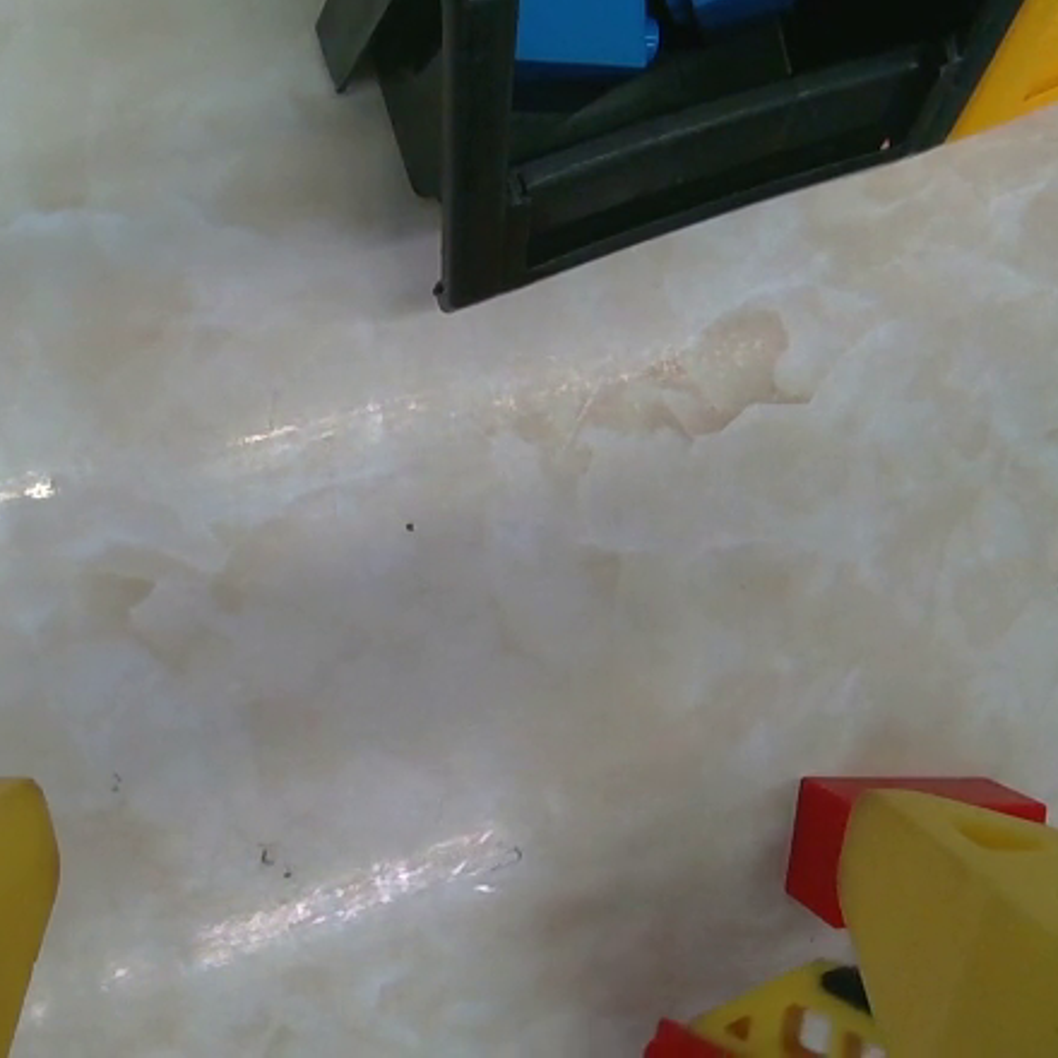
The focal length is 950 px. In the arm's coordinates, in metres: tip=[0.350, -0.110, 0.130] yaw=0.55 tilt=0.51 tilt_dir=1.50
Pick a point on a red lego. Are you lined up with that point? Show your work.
Red lego: at (828, 799)
Spot straight below the gripper: (278, 624)
Error right in the image: about 0.137 m
Error up in the image: about -0.050 m
Image right, in the arm's axes = (cos(yaw), sin(yaw)) = (cos(0.55), sin(0.55)) = (0.853, 0.523)
Image up, in the arm's axes = (-sin(yaw), cos(yaw)) = (-0.523, 0.853)
Move = error right * image right + error up * image up = 0.137 * (0.853, 0.523) + (-0.050) * (-0.523, 0.853) = (0.143, 0.029) m
New position = tip + move = (0.350, -0.110) + (0.143, 0.029) = (0.493, -0.081) m
Distance to move = sqrt(0.143^2 + 0.029^2) = 0.146 m
Lined up (within 0.02 m)? 0.146 >= 0.02, so no
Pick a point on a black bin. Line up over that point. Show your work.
Black bin: at (561, 179)
Spot straight below the gripper: (278, 624)
Error right in the image: about 0.043 m
Error up in the image: about 0.087 m
Image right, in the arm's axes = (cos(yaw), sin(yaw)) = (cos(0.55), sin(0.55)) = (0.853, 0.523)
Image up, in the arm's axes = (-sin(yaw), cos(yaw)) = (-0.523, 0.853)
Move = error right * image right + error up * image up = 0.043 * (0.853, 0.523) + 0.087 * (-0.523, 0.853) = (-0.009, 0.097) m
New position = tip + move = (0.350, -0.110) + (-0.009, 0.097) = (0.341, -0.013) m
Distance to move = sqrt((-0.009)^2 + 0.097^2) = 0.097 m
Lined up before moving (within 0.02 m)? 0.097 >= 0.02, so no
